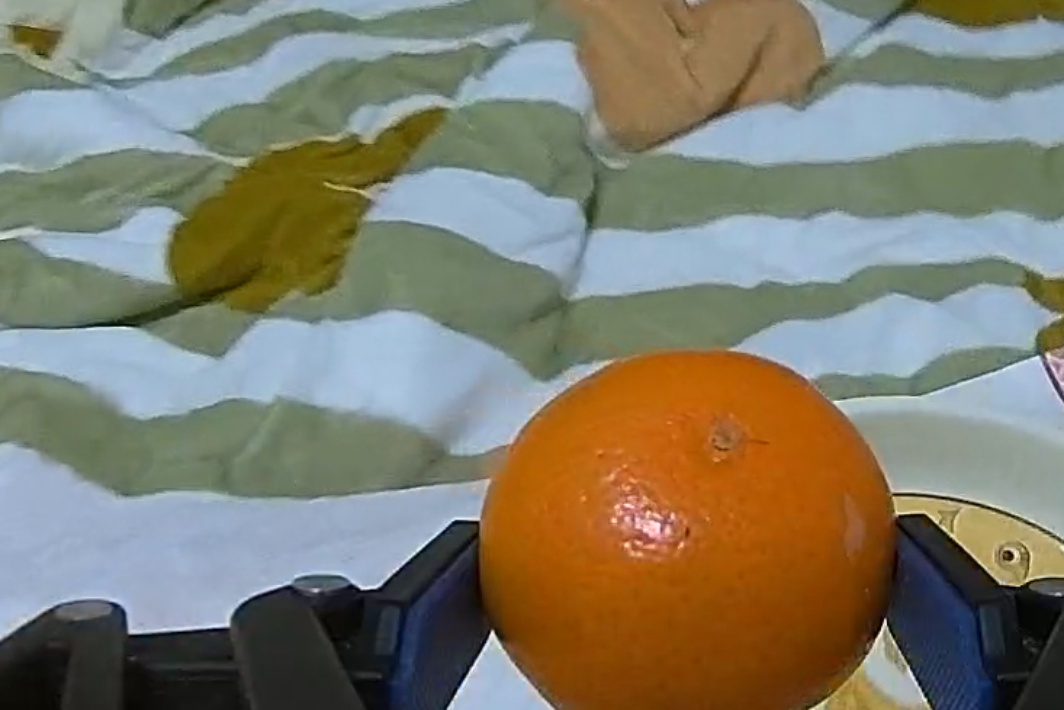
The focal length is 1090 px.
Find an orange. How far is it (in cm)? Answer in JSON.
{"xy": [685, 532], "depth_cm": 12.5}
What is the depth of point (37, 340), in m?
0.612
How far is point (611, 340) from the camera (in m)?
0.660
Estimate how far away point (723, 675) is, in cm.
12.5
